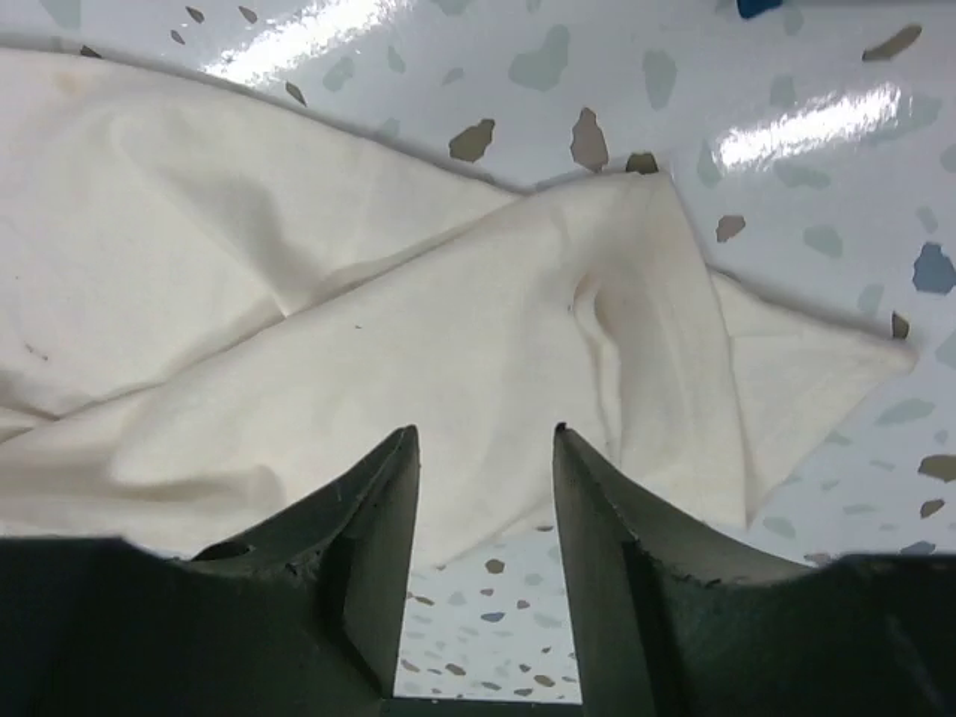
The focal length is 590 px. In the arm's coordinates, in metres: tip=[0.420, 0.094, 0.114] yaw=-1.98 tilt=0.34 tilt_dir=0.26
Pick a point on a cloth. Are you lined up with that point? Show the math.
Cloth: pixel (247, 290)
Where the gripper would land: (540, 270)
Gap right in the picture ≈ -0.133 m
Gap up in the picture ≈ -0.024 m
Picture right, in the arm's axes = (cos(yaw), sin(yaw)) = (cos(-1.98), sin(-1.98)) = (-0.398, -0.917)
Picture up, in the arm's axes = (-sin(yaw), cos(yaw)) = (0.917, -0.398)
Move = gap right · picture right + gap up · picture up = -0.133 · (-0.398, -0.917) + (-0.024) · (0.917, -0.398) = (0.031, 0.132) m
Target = tip + move = (0.420, 0.094) + (0.031, 0.132) = (0.451, 0.226) m
Distance to move = √(0.031² + 0.132²) = 0.136 m
Lined up (within 0.02 m)? 0.136 ≥ 0.02, so no
